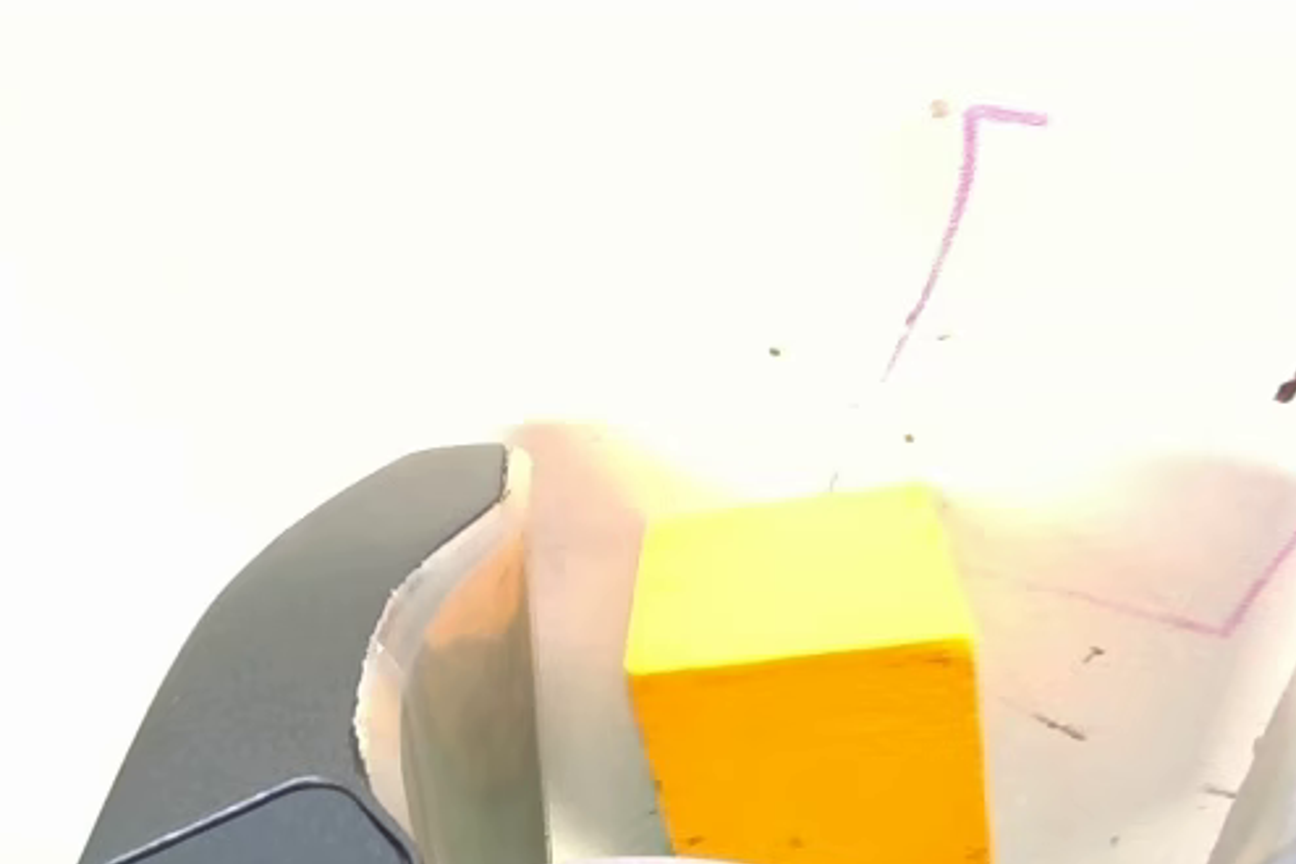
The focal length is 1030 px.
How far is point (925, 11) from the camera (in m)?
0.120
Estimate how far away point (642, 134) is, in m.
0.132
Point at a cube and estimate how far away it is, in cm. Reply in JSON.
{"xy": [799, 666], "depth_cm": 12.0}
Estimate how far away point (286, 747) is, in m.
0.077
